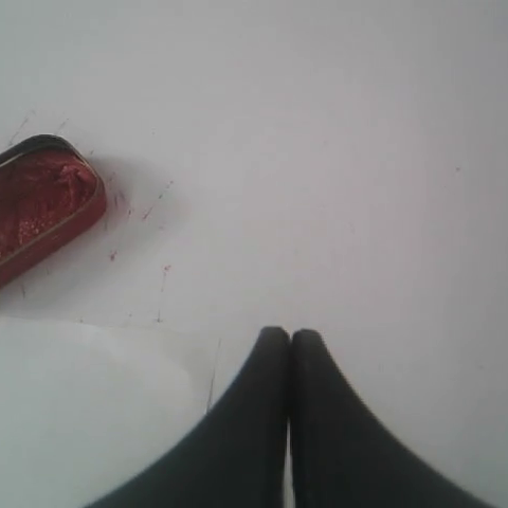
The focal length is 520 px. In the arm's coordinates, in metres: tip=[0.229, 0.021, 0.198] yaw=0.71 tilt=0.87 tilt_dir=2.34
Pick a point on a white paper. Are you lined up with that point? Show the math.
White paper: pixel (75, 406)
Spot straight below the gripper: (310, 465)
Error right in the image ≈ -0.136 m
Error up in the image ≈ 0.032 m
Image right, in the arm's axes = (cos(yaw), sin(yaw)) = (cos(0.71), sin(0.71)) = (0.758, 0.652)
Image up, in the arm's axes = (-sin(yaw), cos(yaw)) = (-0.652, 0.758)
Move = error right × image right + error up × image up = -0.136 × (0.758, 0.652) + 0.032 × (-0.652, 0.758) = (-0.124, -0.064) m
Goal = tip + move = (0.229, 0.021) + (-0.124, -0.064) = (0.105, -0.043) m
Distance to move = √((-0.124)² + (-0.064)²) = 0.140 m
Lined up (within 0.02 m)? 0.140 ≥ 0.02, so no
